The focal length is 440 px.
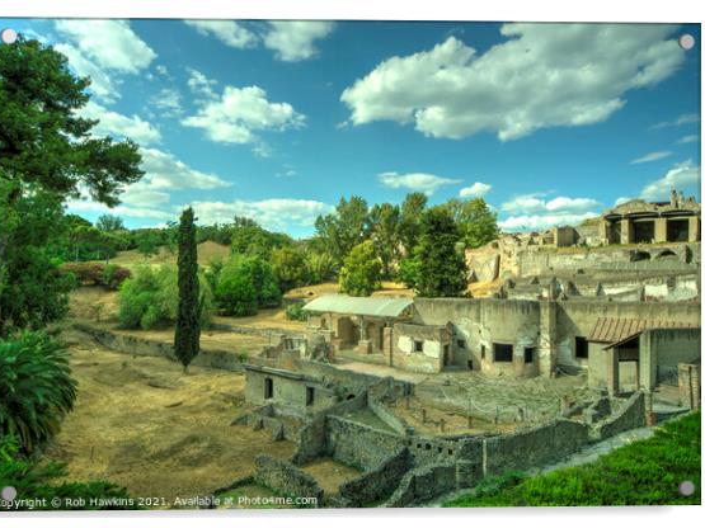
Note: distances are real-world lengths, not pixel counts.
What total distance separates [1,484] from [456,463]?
775 centimetres

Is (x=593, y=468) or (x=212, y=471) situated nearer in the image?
(x=593, y=468)

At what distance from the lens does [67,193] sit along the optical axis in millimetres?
10583

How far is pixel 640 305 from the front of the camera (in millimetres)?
14373

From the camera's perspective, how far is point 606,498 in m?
6.95

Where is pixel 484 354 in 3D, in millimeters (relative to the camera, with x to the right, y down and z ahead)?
(5237, 3604, 17586)

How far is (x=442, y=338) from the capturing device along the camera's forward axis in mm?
18105

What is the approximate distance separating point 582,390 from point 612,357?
67.0 inches

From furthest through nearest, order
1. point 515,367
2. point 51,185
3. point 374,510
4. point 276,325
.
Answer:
1. point 276,325
2. point 515,367
3. point 51,185
4. point 374,510

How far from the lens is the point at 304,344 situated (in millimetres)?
21483

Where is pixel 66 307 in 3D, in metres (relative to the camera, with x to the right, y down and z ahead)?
(-6.99, 1.07, 10.77)

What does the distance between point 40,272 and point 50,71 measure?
4.04 meters

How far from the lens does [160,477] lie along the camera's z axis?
10.2 m

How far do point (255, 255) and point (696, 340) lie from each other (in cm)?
3630

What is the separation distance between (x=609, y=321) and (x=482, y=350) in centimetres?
476

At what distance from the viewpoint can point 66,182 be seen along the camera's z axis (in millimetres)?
10287

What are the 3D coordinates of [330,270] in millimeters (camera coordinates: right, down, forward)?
(-2149, 696, 43860)

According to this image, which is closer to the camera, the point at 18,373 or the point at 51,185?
the point at 18,373

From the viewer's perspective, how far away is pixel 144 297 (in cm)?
3120

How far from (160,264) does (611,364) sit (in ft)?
102

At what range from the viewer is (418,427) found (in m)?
12.5

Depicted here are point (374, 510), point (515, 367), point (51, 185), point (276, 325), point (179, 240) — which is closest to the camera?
point (374, 510)

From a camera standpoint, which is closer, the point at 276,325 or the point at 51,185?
the point at 51,185
